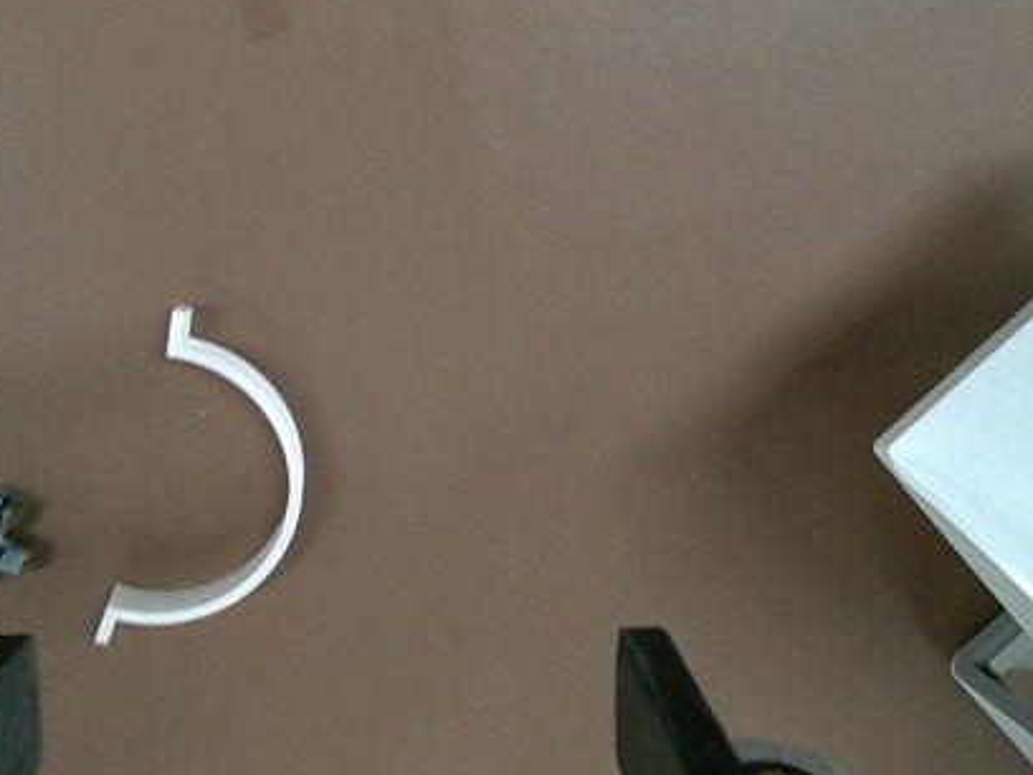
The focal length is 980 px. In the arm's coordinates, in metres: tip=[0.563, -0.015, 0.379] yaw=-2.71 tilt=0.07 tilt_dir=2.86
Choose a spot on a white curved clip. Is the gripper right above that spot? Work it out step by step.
White curved clip: at (137, 606)
Spot straight below the gripper: (341, 302)
Offset right in the image ≈ -0.118 m
Offset up in the image ≈ -0.168 m
Image right, in the arm's axes = (cos(yaw), sin(yaw)) = (cos(-2.71), sin(-2.71)) = (-0.908, -0.418)
Image up, in the arm's axes = (-sin(yaw), cos(yaw)) = (0.418, -0.908)
Move = offset right × image right + offset up × image up = -0.118 × (-0.908, -0.418) + (-0.168) × (0.418, -0.908) = (0.037, 0.202) m
Goal = tip + move = (0.563, -0.015) + (0.037, 0.202) = (0.600, 0.187) m
Length of the move = √(0.037² + 0.202²) = 0.205 m
Lined up (within 0.02 m)? 0.205 ≥ 0.02, so no
